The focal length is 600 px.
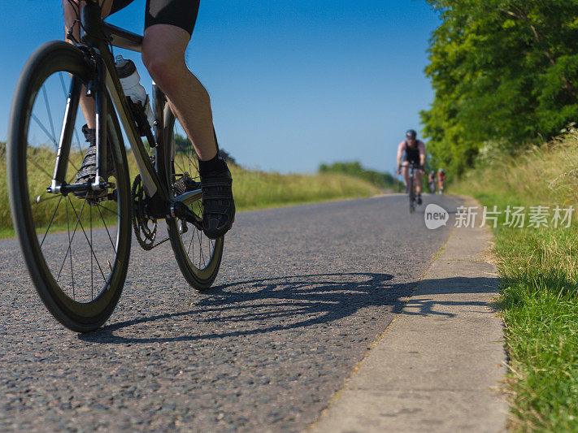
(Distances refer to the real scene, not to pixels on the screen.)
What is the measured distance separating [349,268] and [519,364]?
2341 mm

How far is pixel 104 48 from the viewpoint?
8.12 feet

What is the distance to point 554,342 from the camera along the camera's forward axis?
1.97 metres

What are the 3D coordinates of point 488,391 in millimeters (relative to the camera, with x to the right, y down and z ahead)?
(541, 475, 1633)

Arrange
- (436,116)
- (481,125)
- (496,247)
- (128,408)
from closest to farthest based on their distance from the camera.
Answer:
(128,408) → (496,247) → (481,125) → (436,116)

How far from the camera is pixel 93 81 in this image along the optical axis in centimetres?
234

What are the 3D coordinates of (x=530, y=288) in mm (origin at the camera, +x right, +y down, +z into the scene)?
(1139, 341, 2837)

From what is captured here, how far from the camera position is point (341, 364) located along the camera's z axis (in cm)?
197

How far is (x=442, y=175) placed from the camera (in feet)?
136

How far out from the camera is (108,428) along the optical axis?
147cm

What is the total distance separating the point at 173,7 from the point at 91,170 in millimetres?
820

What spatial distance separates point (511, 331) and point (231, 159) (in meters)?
2.20

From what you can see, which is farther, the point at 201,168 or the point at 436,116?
the point at 436,116

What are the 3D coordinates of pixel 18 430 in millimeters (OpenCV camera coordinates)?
(-669, 528, 1465)

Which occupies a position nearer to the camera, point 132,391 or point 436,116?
point 132,391

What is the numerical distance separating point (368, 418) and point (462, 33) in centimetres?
2145

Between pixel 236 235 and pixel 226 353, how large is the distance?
4.72 metres

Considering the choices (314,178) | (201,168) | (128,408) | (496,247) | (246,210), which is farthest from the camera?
(314,178)

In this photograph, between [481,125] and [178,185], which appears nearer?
[178,185]

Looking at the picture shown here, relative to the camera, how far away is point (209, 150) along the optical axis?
2.98m

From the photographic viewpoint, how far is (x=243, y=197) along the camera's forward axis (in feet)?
61.1

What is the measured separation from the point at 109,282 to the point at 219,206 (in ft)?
2.34

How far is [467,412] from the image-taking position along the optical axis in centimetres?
149
